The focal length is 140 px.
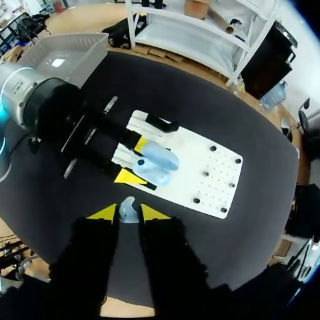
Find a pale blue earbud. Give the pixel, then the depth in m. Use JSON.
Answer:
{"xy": [127, 208], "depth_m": 0.099}

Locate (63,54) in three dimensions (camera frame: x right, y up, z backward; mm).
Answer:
(-329, 394, -314)

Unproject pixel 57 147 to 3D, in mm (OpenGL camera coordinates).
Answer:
(-240, 28, -267)

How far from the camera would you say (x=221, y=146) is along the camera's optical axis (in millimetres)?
318

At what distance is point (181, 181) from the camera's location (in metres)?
0.29

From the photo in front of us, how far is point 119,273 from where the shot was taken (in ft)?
0.82

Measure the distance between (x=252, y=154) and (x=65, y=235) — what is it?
1.725 feet

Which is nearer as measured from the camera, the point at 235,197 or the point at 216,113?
the point at 235,197

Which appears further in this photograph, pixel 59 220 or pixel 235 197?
pixel 235 197

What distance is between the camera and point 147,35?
3.550 ft

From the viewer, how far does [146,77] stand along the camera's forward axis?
327 mm

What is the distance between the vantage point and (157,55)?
1.19 meters

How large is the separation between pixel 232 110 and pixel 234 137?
8.3 cm

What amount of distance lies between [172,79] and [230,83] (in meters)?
1.27

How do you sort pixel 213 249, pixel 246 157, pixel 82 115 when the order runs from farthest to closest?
pixel 246 157
pixel 213 249
pixel 82 115

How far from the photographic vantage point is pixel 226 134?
33.1cm

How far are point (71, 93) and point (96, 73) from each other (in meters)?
0.29

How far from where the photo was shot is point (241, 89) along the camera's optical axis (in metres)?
1.19
